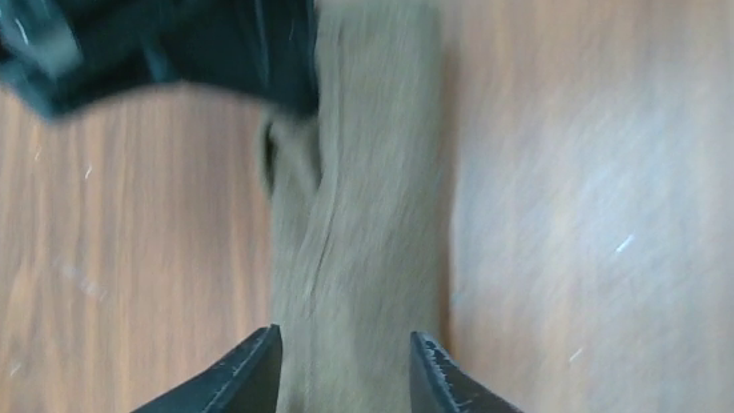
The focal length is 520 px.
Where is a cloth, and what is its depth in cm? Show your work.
Pixel: (353, 173)
Opposite edges: (271, 283), (438, 285)
Span in the image = sqrt((438 - 271)^2 + (285 - 283)^2) = 167 px
Real span ≈ 7.9 cm
Distance from the camera = focal length * real span / span in the image = 520 * 7.9 / 167 = 24.6 cm
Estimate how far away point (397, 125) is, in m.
0.223
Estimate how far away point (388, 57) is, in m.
0.223
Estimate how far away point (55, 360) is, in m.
0.280
